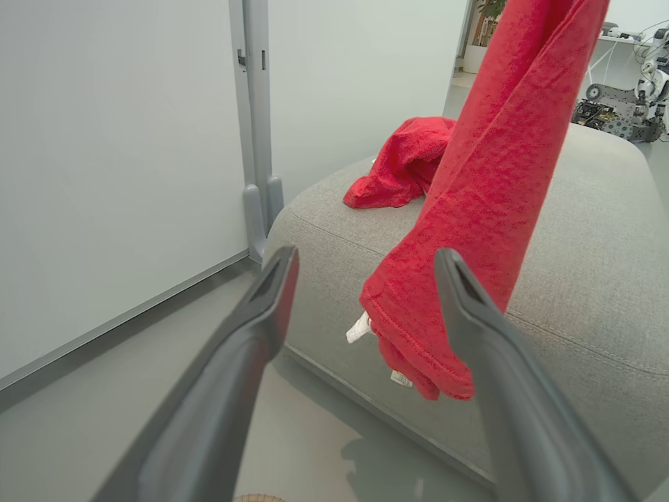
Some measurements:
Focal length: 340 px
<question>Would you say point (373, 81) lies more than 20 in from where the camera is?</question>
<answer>yes</answer>
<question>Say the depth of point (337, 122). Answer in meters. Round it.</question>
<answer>The camera is 0.90 m from point (337, 122).</answer>
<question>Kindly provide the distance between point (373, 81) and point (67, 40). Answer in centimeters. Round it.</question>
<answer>73 cm or so.</answer>
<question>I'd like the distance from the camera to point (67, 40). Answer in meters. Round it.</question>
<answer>Point (67, 40) sits about 0.42 m away.</answer>
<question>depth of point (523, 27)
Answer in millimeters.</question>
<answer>Around 164 mm.</answer>
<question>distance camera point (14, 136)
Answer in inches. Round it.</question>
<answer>I'd estimate 17 in.</answer>
